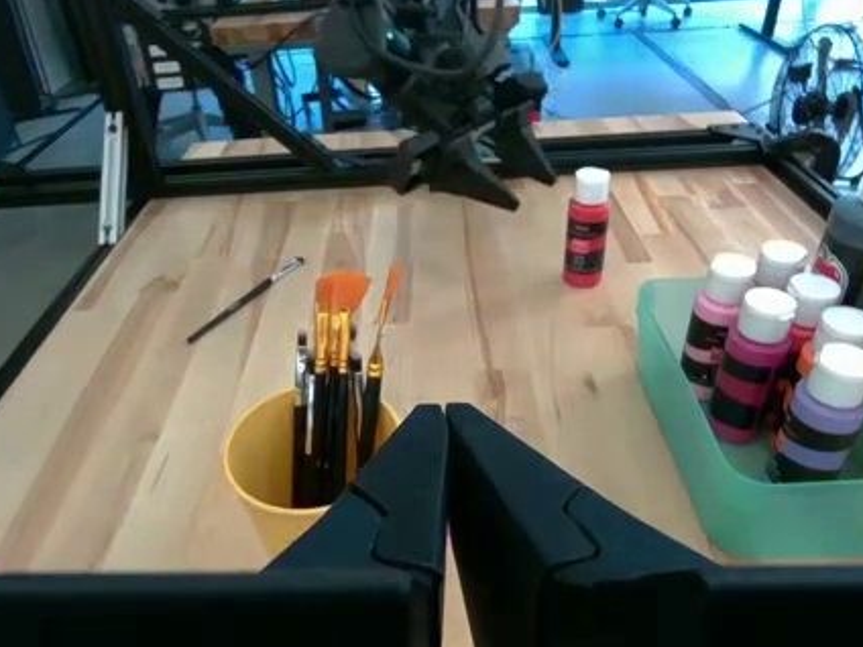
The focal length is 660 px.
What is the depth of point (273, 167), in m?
0.803
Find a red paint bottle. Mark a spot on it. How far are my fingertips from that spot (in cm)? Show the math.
Where the fingertips would meet: at (457, 434), depth ≈ 10.9 cm
Red paint bottle: at (589, 206), depth ≈ 53.0 cm
Ahead = object depth − fingertip depth = 53.0 − 10.9 = 42.1 cm
Right of the fingertips ≈ 14.7 cm
Down from the fingertips ≈ -11.1 cm
Distance = √(ahead² + right² + down²) = √(42.1² + 14.7² + (-11.1)²) = 46.0 cm
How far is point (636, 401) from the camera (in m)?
0.451
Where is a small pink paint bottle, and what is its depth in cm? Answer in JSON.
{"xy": [756, 348], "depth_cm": 37.2}
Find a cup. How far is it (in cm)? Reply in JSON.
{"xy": [259, 442], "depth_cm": 32.1}
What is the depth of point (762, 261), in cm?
40.4
